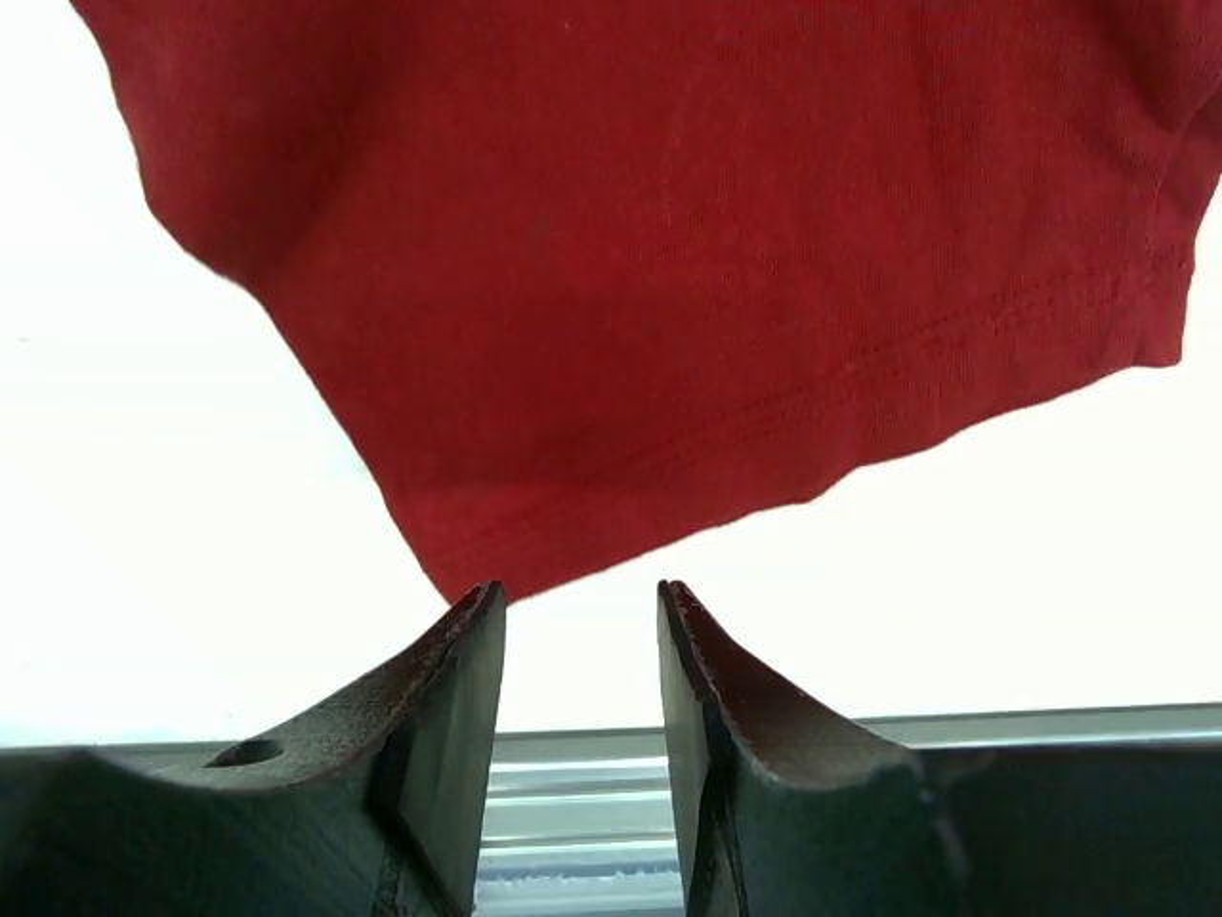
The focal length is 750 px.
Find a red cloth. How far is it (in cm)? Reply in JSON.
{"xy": [617, 272], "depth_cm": 15.2}
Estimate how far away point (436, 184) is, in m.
0.139
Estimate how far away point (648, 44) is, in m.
0.127
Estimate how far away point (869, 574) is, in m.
0.204
